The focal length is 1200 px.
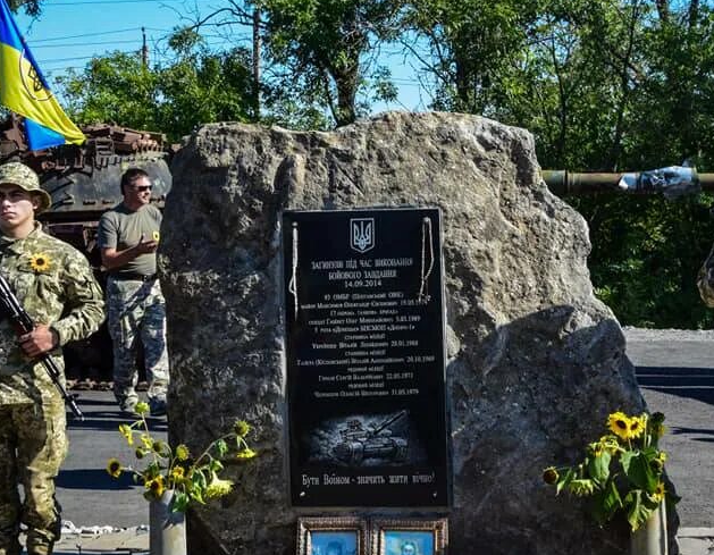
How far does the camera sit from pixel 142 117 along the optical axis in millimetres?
23770

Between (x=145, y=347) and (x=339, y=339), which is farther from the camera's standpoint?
(x=145, y=347)

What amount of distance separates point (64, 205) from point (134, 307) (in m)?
4.85

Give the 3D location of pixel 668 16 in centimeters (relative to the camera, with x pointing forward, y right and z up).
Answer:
(2106, 555, 466)

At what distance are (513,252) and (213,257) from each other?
1.33 m

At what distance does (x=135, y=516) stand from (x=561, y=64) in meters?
15.8

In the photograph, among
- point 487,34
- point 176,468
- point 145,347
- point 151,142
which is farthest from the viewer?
point 487,34

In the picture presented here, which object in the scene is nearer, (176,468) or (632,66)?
(176,468)

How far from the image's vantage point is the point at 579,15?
2017 centimetres

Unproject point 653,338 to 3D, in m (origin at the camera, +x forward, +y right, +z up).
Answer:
(16.00, 3.97, -0.82)

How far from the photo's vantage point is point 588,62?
2080cm

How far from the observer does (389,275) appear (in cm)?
523

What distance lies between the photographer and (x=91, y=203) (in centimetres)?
1383

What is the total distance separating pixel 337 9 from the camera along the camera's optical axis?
2000 centimetres

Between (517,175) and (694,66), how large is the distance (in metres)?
15.8

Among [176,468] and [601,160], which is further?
[601,160]

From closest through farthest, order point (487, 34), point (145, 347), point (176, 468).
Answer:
1. point (176, 468)
2. point (145, 347)
3. point (487, 34)

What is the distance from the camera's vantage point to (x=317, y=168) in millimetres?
5316

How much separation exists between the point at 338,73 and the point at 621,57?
493cm

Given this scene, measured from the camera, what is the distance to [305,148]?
17.5 ft

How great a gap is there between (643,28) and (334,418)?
660 inches

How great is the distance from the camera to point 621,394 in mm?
5089

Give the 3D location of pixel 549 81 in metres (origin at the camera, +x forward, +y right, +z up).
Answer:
(21.40, 3.48, 3.54)
